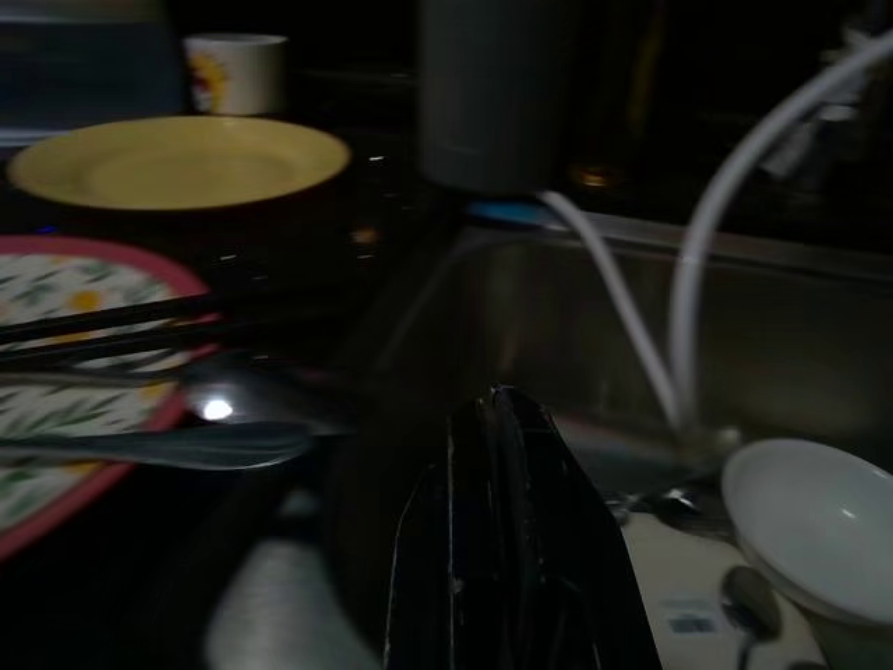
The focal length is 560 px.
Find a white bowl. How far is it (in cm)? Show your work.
Position in the image: (816, 522)
Opposite edges: (807, 441), (807, 606)
Size in pixels = 606 - 441 = 165 px
True size ~ 11.8 cm
Distance = focal length * true size / size in pixels = 560 * 11.8 / 165 = 40.0 cm
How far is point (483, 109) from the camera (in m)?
0.387
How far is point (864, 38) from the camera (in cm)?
36.8
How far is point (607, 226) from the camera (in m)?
0.415
